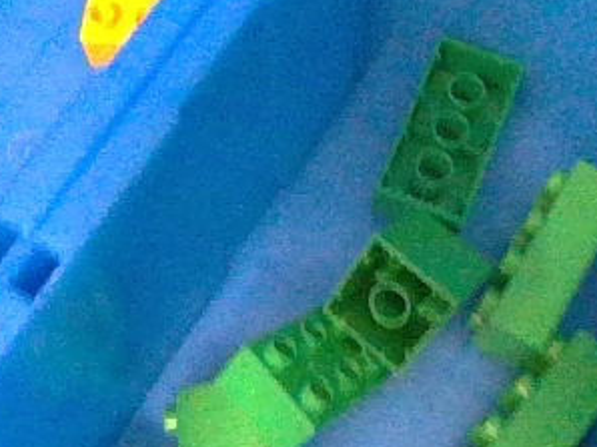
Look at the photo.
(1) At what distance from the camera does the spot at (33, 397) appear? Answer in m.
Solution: 0.179
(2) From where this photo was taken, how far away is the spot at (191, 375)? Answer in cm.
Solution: 26.3
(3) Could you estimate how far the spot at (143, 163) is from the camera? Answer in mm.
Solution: 173
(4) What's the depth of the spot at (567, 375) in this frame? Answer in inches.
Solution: 9.2
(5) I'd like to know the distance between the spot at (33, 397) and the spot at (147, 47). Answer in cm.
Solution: 8.5
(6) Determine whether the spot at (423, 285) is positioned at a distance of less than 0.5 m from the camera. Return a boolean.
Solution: True
